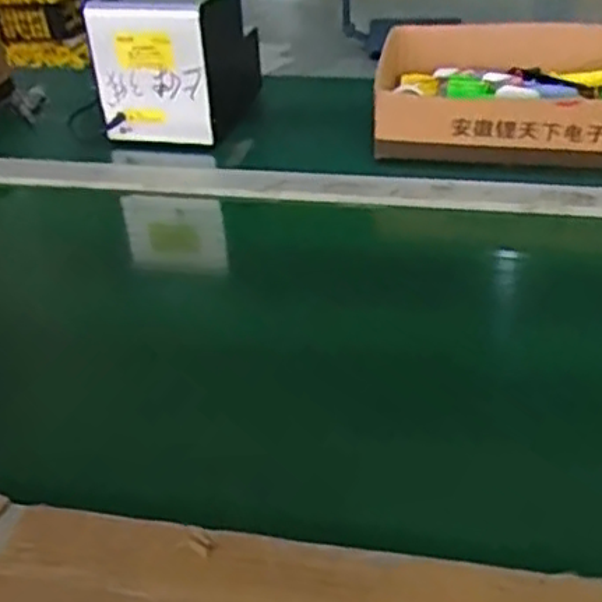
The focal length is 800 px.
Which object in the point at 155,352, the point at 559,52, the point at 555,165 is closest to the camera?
the point at 555,165

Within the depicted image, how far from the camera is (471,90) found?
33.02 inches

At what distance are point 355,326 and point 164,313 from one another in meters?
0.303

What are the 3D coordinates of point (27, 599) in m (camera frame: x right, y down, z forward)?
(-0.139, 0.152, 0.406)

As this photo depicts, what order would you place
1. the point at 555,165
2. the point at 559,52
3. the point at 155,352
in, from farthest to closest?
1. the point at 155,352
2. the point at 559,52
3. the point at 555,165

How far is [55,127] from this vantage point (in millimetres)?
1048

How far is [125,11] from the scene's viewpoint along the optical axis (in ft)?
2.613

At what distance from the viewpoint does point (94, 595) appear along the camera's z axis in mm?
406

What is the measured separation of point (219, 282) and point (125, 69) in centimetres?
33.7

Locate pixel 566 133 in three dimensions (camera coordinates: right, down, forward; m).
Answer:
(0.252, -0.159, 0.761)

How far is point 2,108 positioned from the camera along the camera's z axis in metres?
1.024

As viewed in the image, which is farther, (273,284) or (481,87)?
(273,284)

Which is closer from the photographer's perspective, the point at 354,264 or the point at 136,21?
the point at 136,21

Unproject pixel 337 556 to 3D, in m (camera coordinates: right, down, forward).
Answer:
(0.019, 0.133, 0.414)

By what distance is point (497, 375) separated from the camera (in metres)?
1.012

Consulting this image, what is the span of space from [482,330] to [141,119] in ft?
1.554

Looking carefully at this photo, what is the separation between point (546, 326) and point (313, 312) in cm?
28.7

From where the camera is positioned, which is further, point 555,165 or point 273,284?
point 273,284

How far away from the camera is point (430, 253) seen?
3.106 feet

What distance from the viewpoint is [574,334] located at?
3.195 feet

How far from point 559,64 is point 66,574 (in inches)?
29.38

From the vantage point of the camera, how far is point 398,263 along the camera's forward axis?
93.8cm

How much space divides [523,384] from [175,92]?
551 millimetres
